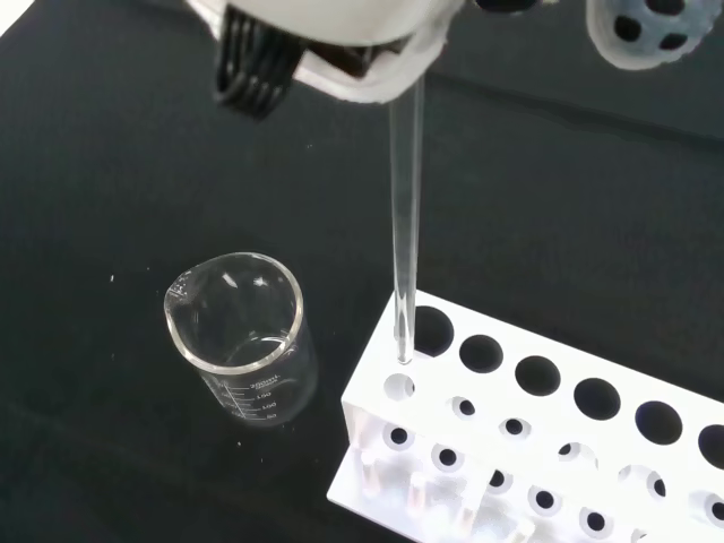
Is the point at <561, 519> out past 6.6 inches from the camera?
Yes.
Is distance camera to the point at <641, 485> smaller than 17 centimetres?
No.
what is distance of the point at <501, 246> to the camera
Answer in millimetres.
472 millimetres.
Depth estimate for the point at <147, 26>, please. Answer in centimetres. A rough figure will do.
60 centimetres.
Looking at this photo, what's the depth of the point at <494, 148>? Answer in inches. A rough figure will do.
20 inches.
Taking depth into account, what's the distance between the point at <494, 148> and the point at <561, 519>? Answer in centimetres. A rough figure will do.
26 centimetres.
